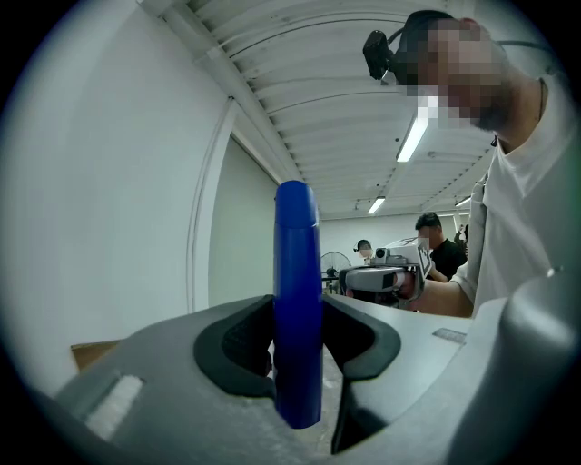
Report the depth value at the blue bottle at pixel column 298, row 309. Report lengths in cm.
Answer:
The blue bottle at pixel column 298, row 309 sits 7.3 centimeters from the camera.
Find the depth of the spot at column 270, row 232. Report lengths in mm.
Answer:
The distance between the lens and the spot at column 270, row 232 is 2004 millimeters.
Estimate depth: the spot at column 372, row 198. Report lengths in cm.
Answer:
The depth of the spot at column 372, row 198 is 346.1 centimeters.
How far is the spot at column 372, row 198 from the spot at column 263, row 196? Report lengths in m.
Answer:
distance from the spot at column 372, row 198 to the spot at column 263, row 196 is roughly 3.155 meters
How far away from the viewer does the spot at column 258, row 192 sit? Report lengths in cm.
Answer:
The distance between the lens and the spot at column 258, row 192 is 172.6 centimeters.
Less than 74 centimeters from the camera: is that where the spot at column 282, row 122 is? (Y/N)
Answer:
N
